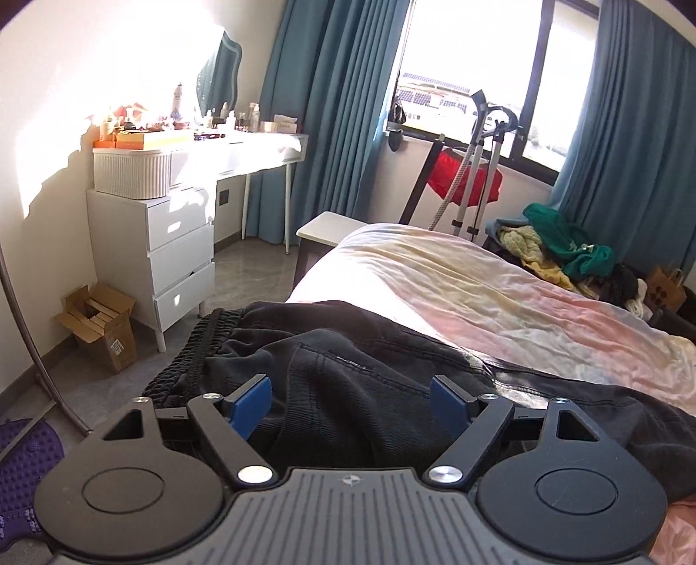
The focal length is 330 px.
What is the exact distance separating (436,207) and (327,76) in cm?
105.4

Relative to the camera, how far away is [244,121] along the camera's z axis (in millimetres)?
1497

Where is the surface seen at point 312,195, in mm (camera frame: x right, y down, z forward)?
(-248, -679, 1974)

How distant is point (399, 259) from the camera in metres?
0.69

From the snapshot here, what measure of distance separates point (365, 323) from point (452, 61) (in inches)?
82.26

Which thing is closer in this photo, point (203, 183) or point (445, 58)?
point (203, 183)

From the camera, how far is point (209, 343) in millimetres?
305

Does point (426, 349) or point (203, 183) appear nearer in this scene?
point (426, 349)

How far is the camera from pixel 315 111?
68.66 inches

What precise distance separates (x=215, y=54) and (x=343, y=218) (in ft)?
3.62

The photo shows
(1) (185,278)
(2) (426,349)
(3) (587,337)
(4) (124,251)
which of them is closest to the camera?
(2) (426,349)

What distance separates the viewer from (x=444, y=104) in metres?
1.76

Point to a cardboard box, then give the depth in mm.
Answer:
(100,326), 940 mm

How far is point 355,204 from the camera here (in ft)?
6.25

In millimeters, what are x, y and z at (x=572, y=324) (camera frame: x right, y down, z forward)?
(530, 52, 655)

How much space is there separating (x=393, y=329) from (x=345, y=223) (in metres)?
1.24

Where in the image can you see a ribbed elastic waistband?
(196, 348)

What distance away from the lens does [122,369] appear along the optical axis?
1035mm

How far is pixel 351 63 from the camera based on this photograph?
1.55m
